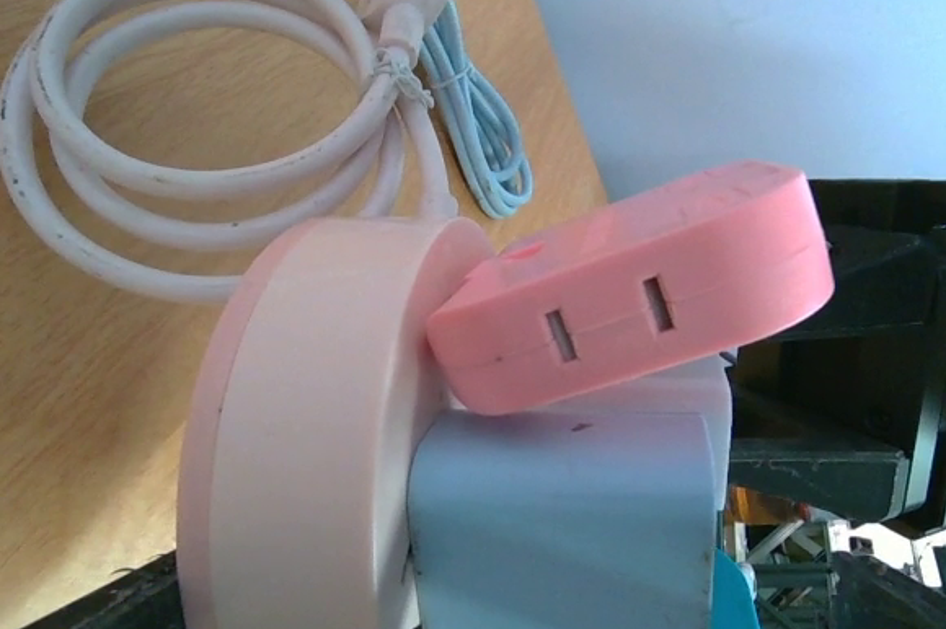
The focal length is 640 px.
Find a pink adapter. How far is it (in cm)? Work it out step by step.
Location: (697, 268)
Edges: (433, 347), (821, 228)
Apparent span = √((821 - 433)² + (347 - 228)²) = 406 px
Physical span ≈ 5.3 cm
Distance = focal length · physical span / apparent span = 640 · 5.3 / 406 = 8.4 cm
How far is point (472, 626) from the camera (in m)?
0.09
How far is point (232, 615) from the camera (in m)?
0.08
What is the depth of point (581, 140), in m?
0.62
